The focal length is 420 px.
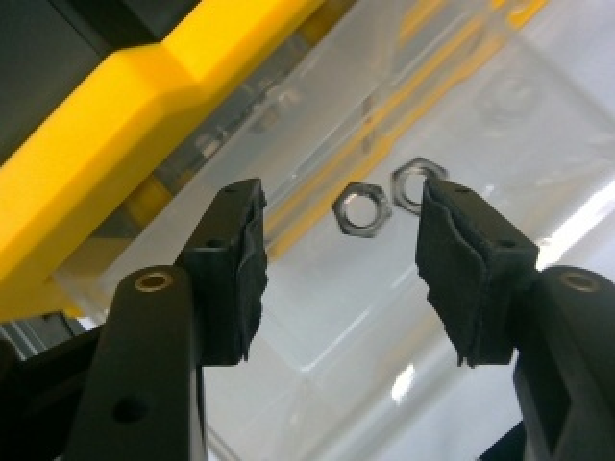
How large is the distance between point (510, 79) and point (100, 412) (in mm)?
420

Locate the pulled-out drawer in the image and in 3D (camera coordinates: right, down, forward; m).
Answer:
[525,135], at (0.198, -0.086, 0.373)

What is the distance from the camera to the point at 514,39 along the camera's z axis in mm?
377

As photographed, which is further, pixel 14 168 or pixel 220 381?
pixel 220 381

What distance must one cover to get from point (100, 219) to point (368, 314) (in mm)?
314

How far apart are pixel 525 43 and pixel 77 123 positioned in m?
0.409

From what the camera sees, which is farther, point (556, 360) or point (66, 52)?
point (66, 52)

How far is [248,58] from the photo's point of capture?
0.311 feet

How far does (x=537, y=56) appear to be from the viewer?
1.227ft

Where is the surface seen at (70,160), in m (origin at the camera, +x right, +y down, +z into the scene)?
(-0.049, -0.015, 0.087)

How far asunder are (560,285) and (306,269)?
325 millimetres

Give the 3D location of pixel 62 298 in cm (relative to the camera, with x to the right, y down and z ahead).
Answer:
(-6.5, 1.8, 11.0)

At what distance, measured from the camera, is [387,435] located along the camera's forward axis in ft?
1.240

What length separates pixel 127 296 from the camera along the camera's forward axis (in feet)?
0.242

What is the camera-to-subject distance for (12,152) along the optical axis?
0.089 meters

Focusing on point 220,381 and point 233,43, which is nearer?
point 233,43

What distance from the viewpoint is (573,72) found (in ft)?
1.211

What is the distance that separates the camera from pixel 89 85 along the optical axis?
0.086 meters
